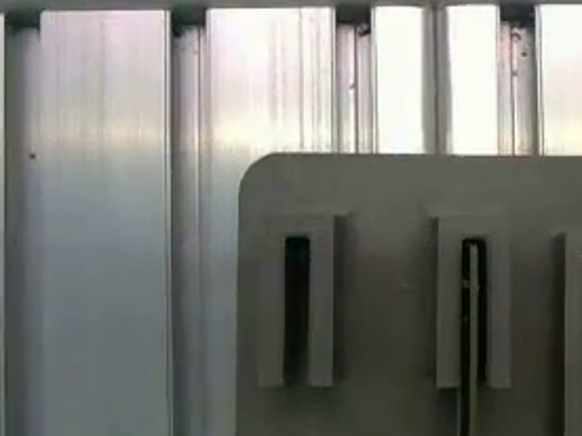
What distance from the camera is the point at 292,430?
0.194m

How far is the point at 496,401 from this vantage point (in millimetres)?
187

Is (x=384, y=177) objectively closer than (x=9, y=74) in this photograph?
Yes

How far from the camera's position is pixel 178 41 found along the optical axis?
0.211m

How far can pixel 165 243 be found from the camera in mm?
206

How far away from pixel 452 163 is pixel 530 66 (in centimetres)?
3.3

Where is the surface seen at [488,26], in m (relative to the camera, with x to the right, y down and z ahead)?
(0.048, -0.047, 0.198)

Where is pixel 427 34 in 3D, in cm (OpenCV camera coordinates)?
(3.3, -4.5, 20.0)

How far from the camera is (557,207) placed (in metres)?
0.186

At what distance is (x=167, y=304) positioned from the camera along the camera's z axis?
0.673 feet

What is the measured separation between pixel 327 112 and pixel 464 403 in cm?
7.6

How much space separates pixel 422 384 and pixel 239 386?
0.042 meters

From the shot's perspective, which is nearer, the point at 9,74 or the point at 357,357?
the point at 357,357

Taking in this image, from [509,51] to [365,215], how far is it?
2.14 inches

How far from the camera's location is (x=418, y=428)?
189 mm

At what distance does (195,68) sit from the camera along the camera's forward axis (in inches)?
8.25

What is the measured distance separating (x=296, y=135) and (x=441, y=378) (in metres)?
0.068

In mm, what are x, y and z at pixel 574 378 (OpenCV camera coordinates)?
(61, 35, 175)

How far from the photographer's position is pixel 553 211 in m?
0.186
